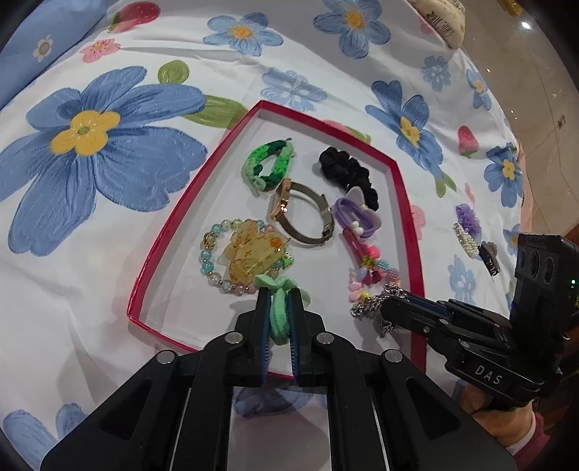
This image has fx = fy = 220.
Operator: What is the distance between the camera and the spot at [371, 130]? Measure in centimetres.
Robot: 33.6 cm
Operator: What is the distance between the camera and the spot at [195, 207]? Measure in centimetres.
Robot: 16.2 cm
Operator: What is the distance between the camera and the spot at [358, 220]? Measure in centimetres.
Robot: 21.2 cm
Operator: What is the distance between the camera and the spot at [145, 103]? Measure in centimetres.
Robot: 18.8 cm
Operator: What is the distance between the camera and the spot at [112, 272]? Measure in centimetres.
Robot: 11.4 cm
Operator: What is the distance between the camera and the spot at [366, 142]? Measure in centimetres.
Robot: 30.6 cm
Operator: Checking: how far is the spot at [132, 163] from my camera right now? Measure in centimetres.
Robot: 15.6 cm
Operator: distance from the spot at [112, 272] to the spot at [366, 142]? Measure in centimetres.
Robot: 35.3 cm
